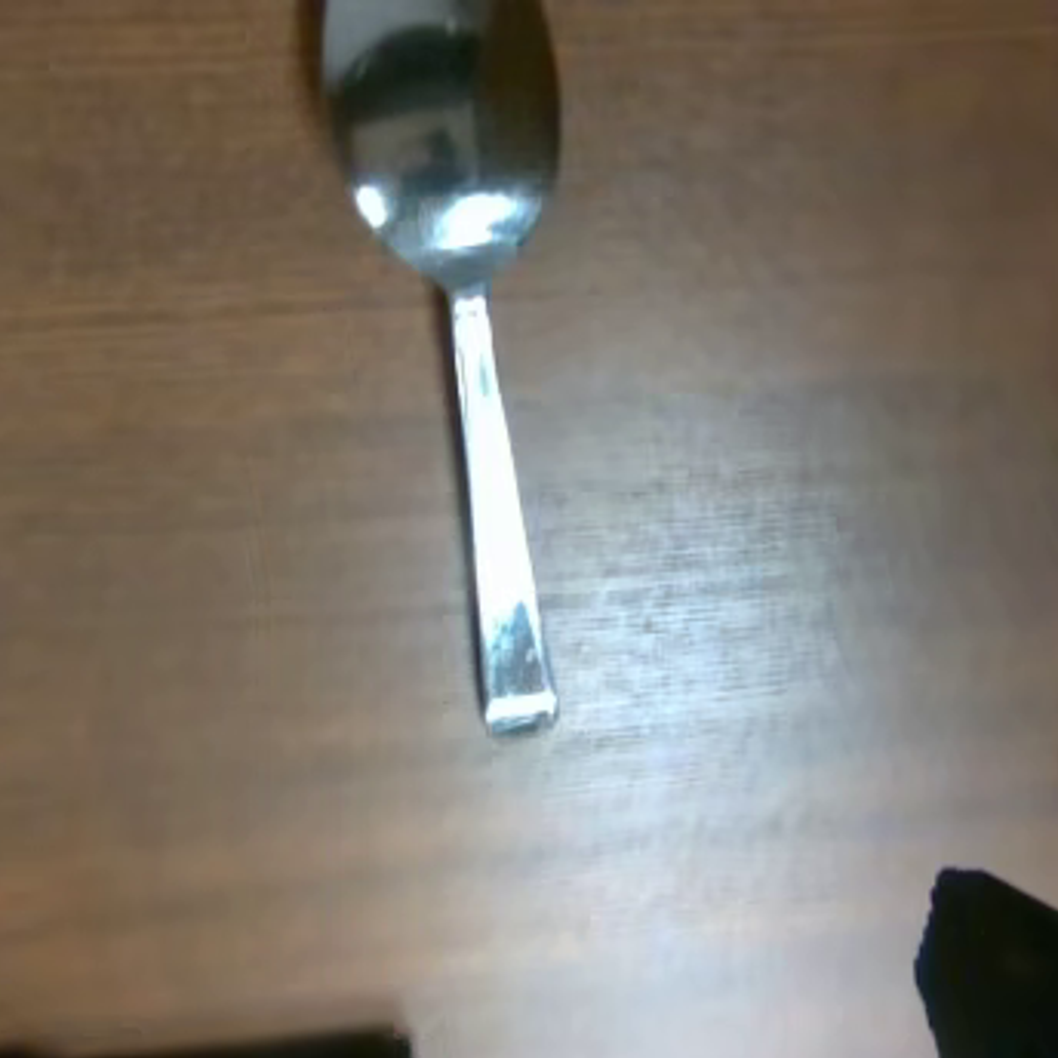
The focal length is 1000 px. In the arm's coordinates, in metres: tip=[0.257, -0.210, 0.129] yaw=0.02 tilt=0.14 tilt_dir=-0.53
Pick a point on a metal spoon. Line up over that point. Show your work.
Metal spoon: pixel (438, 81)
Spot straight below the gripper: (359, 406)
Gap right in the image: about 0.015 m
Gap up in the image: about 0.065 m
Image right, in the arm's axes = (cos(yaw), sin(yaw)) = (cos(0.02), sin(0.02)) = (1.000, 0.020)
Image up, in the arm's axes = (-sin(yaw), cos(yaw)) = (-0.020, 1.000)
Move = gap right * image right + gap up * image up = 0.015 * (1.000, 0.020) + 0.065 * (-0.020, 1.000) = (0.014, 0.065) m
New position = tip + move = (0.257, -0.210) + (0.014, 0.065) = (0.271, -0.145) m
Distance to move = sqrt(0.014^2 + 0.065^2) = 0.066 m
Lined up to begin with (within 0.02 m)? 0.066 >= 0.02, so no
